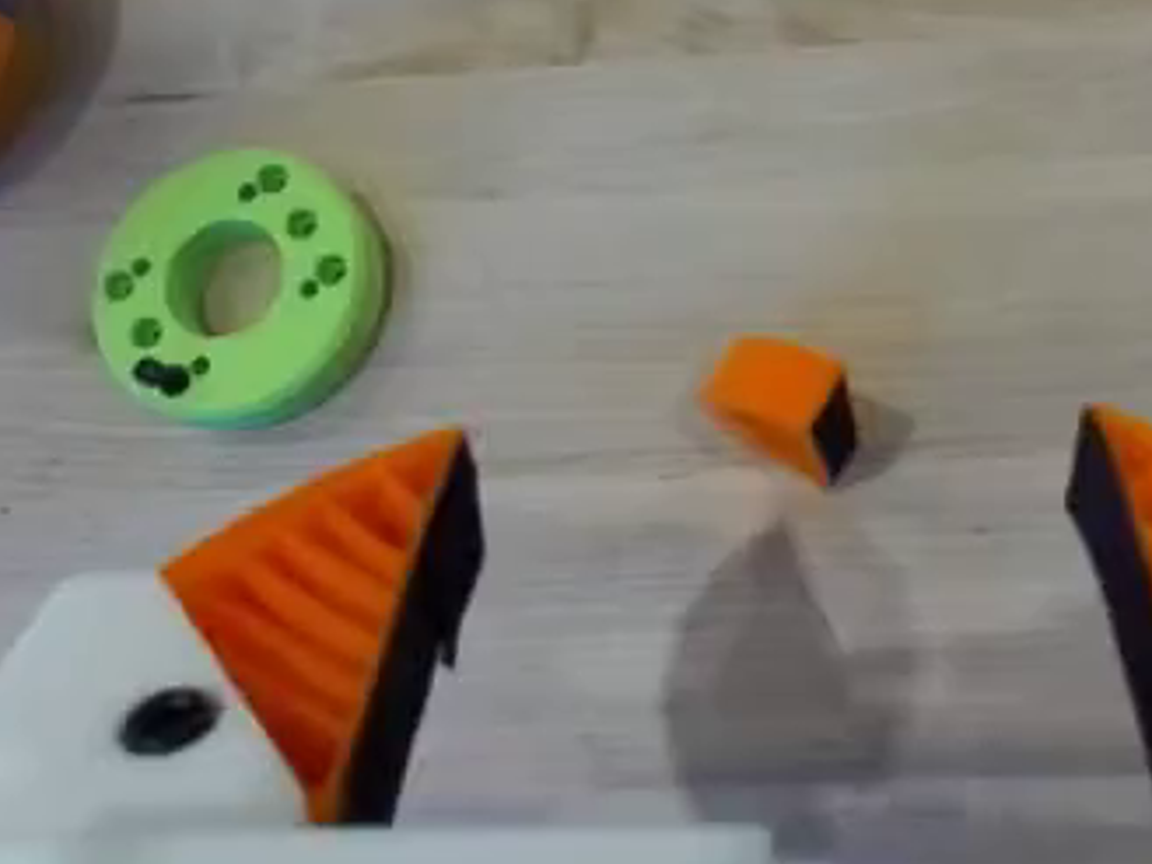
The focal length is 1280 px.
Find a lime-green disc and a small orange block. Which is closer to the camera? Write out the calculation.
Lime-green disc: at (257, 376), depth: about 38.7 cm
Small orange block: at (779, 393), depth: about 30.3 cm
Compare the depths: 30.3 < 38.7
Answer: small orange block
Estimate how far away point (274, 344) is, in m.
0.388
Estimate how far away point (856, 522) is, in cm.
37.3
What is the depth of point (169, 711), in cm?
12.0
